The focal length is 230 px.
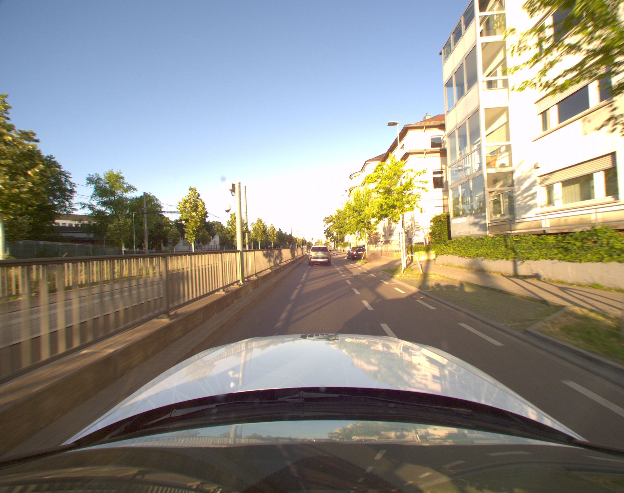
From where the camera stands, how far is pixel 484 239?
10676 mm

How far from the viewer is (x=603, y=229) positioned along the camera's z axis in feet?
20.7

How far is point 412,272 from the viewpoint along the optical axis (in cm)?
1104

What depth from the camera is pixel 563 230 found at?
7409 mm

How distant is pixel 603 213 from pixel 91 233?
8199 centimetres

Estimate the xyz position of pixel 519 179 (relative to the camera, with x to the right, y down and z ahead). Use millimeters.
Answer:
(9093, -2893, 10463)

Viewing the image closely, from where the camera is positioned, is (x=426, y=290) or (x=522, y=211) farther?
(x=522, y=211)

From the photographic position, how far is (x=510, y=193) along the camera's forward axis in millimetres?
10976

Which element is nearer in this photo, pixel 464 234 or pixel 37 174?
pixel 37 174

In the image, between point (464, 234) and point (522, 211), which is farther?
point (464, 234)

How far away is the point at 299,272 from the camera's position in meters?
14.0

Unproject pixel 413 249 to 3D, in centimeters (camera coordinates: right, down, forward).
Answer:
(729, 35, 1752)

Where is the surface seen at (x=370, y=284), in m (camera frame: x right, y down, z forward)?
(2.12, 1.51, 9.09)

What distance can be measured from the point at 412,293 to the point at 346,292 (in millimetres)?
2070

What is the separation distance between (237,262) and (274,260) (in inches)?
222

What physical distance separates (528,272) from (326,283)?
23.2 feet

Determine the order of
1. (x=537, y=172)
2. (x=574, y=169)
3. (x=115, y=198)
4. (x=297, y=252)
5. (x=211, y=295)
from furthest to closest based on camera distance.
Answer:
(x=115, y=198), (x=297, y=252), (x=537, y=172), (x=574, y=169), (x=211, y=295)

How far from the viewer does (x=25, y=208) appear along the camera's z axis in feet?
23.7

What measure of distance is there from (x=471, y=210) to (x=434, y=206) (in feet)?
29.7

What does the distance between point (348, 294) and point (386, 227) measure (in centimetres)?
2670

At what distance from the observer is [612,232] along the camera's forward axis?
6.15m

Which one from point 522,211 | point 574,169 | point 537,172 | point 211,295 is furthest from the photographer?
point 522,211

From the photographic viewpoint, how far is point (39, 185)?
7342mm
